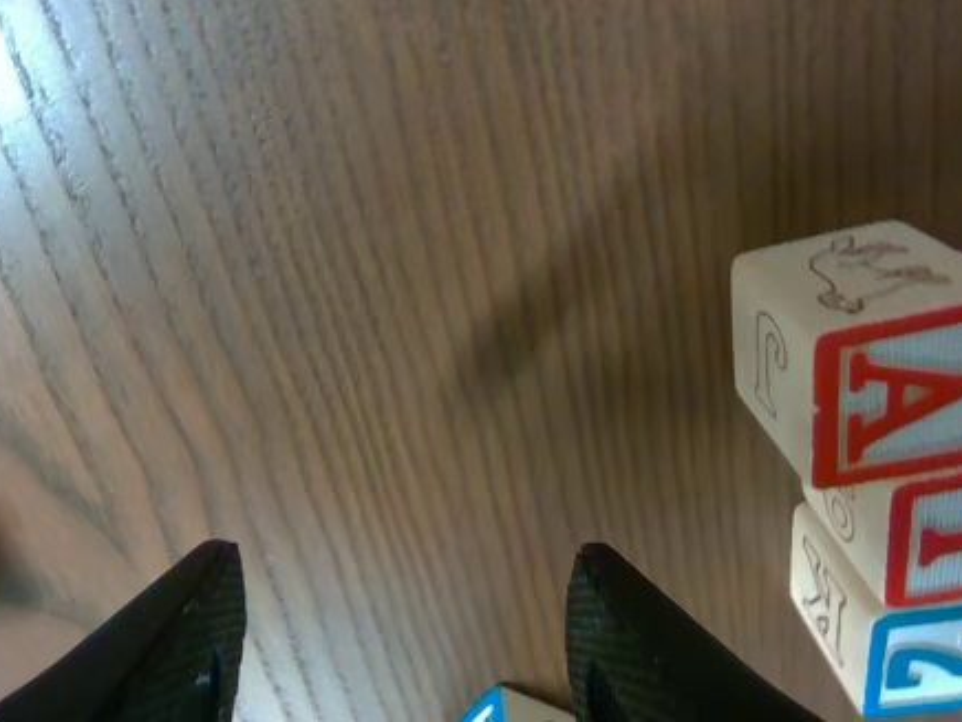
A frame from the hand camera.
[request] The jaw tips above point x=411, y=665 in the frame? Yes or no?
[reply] Yes.
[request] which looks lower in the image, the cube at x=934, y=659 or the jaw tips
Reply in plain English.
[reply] In the image, the cube at x=934, y=659 appears lower than the jaw tips.
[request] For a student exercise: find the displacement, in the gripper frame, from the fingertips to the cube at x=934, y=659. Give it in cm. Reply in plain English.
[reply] 9.8 cm to the right, 3.9 cm down and 1.9 cm forward in the hand's frame.
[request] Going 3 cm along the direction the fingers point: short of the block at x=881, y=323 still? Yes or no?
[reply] no
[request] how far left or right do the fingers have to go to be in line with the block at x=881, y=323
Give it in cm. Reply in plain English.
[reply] It's 6.8 cm to the right.
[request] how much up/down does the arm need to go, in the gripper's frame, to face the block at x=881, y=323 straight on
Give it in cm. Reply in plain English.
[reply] The block at x=881, y=323 is 2.9 cm up.
